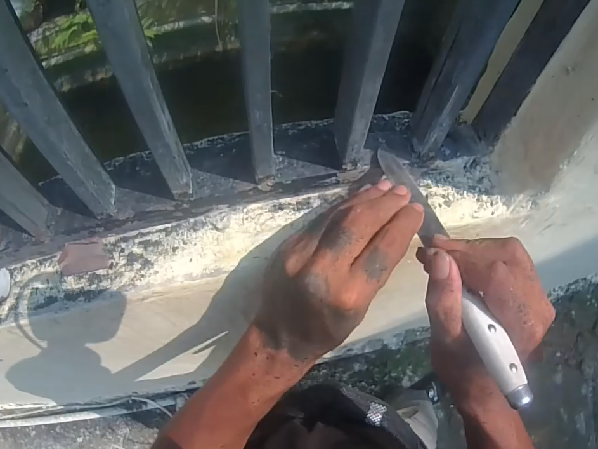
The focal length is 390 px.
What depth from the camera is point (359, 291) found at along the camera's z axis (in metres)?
0.22

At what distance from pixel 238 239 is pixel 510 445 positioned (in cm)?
27.7

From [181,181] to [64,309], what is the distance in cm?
15.3

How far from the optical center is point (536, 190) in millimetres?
275

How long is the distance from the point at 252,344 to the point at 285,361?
28 mm

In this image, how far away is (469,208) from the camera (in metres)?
0.30

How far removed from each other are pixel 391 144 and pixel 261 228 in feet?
0.41

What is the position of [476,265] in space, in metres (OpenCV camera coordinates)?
(0.099, 0.022, 0.201)

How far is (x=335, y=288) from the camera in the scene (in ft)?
0.71

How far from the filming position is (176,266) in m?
0.30

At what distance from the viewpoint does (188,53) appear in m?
1.36

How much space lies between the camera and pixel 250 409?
0.28 m

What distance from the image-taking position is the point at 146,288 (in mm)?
290

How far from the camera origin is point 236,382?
0.28 m

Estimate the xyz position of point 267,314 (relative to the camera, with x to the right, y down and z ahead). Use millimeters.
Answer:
(-22, 61, 264)

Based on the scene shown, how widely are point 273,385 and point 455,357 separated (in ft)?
0.44

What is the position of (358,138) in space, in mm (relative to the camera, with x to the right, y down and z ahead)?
(40, -60, 267)
